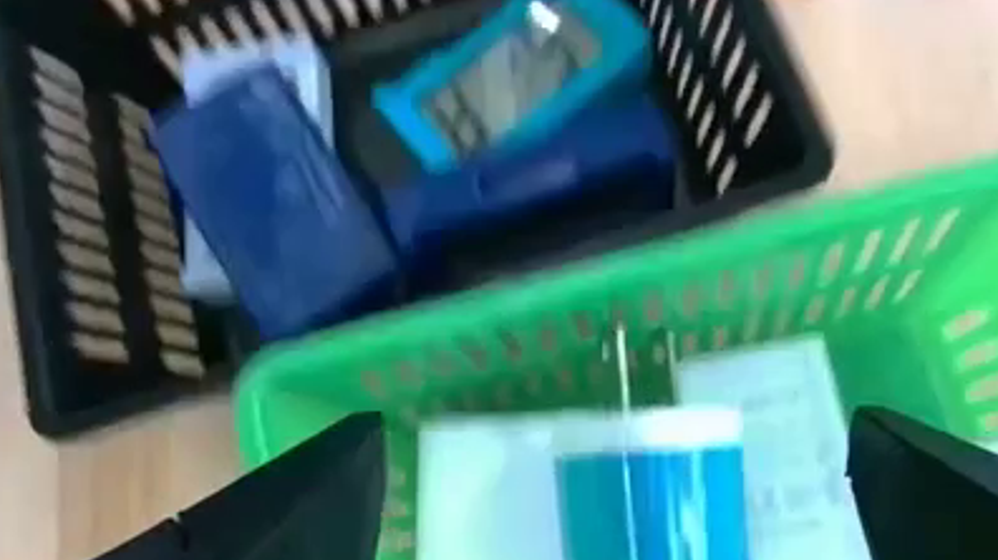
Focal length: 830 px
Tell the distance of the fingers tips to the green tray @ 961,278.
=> approximately 9.5 cm
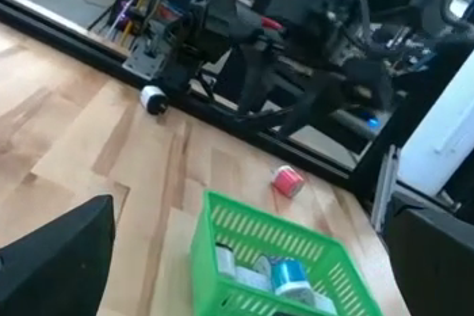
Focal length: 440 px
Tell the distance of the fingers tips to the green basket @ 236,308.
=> approximately 21.4 cm
